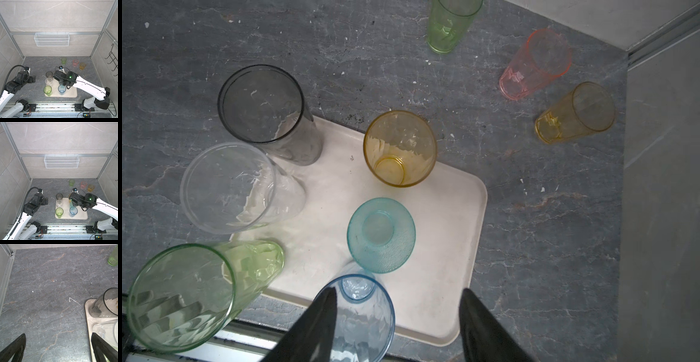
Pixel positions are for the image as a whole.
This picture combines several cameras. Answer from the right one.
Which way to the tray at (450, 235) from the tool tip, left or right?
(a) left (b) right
(b)
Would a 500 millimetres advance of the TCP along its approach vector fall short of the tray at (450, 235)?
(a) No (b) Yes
(a)
